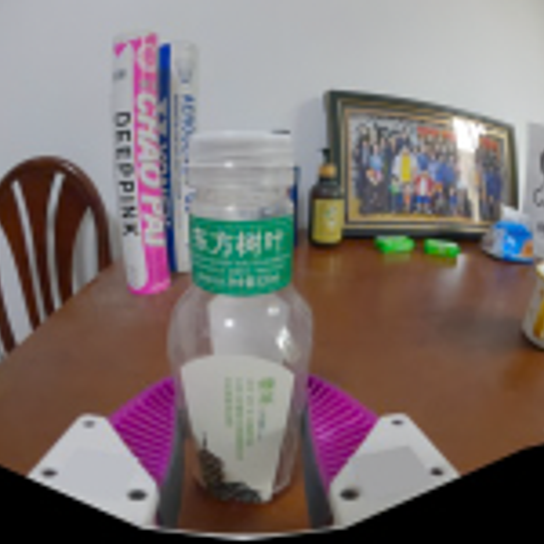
<question>Depth of the wooden table at <418, 357> from the viewer? Give it in mm. A rough figure will do.</question>
<answer>304 millimetres</answer>
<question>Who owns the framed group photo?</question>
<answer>The photo can't tell us that.</answer>
<question>Guess how far the point at <77, 114> is from the lens. Give it in mm. A rough figure will do.</question>
<answer>635 millimetres</answer>
<question>How far are the point at <389, 266> and the wooden chair at <38, 241> from each other? Give it in mm. A rough figure will do.</question>
<answer>785 millimetres</answer>
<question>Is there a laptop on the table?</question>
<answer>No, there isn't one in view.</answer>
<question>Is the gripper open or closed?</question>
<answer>Open, with its jaws apart.</answer>
<question>camera to the wooden chair at <38, 241> distance pls
Give it in mm. A rough figure will do.</question>
<answer>613 millimetres</answer>
